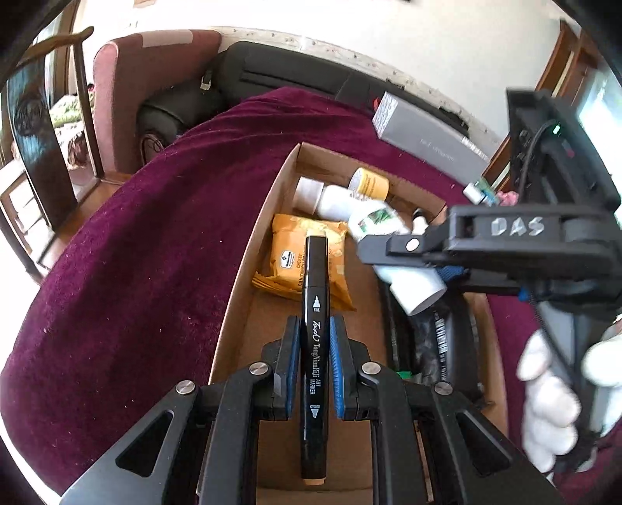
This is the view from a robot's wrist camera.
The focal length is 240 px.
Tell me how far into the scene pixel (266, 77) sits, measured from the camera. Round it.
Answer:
roughly 1.08 metres
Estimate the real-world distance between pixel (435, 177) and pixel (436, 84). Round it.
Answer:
roughly 1.41 metres
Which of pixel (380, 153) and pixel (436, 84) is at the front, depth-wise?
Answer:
pixel (380, 153)
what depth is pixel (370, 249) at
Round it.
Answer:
roughly 0.14 metres
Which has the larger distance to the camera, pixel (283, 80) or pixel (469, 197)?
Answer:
pixel (283, 80)
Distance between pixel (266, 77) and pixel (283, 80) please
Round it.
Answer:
roughly 0.10 metres
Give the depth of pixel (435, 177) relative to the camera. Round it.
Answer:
roughly 0.43 metres
